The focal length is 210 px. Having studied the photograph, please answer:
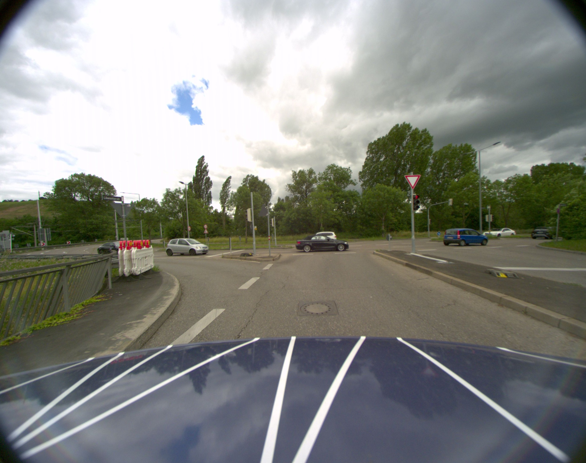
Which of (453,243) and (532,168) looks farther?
(532,168)

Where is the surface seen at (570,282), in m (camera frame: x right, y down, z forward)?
(7.72, 1.35, 5.74)

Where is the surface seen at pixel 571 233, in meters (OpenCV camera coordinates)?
(20.63, 0.00, 15.30)

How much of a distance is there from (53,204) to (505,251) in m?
106

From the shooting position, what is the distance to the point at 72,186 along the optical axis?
6833 cm

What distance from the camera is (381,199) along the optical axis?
3254 centimetres

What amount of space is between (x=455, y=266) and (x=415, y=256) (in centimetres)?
285

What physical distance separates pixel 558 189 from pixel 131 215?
3364 inches

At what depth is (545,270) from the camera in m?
7.34

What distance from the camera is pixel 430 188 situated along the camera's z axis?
55.5 m

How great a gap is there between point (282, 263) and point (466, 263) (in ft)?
26.8

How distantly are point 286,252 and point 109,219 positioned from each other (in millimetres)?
89045

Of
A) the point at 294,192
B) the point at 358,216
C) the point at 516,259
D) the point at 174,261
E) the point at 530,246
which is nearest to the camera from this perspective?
the point at 516,259

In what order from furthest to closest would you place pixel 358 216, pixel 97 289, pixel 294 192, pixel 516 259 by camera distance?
pixel 294 192 > pixel 358 216 > pixel 516 259 > pixel 97 289

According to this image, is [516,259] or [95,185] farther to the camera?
[95,185]

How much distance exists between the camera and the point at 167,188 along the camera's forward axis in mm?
33314

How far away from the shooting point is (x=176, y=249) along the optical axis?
57.7 feet

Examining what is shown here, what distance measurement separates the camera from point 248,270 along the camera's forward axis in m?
9.68

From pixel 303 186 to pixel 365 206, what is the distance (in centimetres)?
1592

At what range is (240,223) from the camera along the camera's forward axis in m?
57.2

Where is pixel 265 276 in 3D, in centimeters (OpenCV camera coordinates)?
(-113, 169, 809)

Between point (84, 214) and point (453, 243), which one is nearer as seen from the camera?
point (453, 243)

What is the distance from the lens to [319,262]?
10.3 m
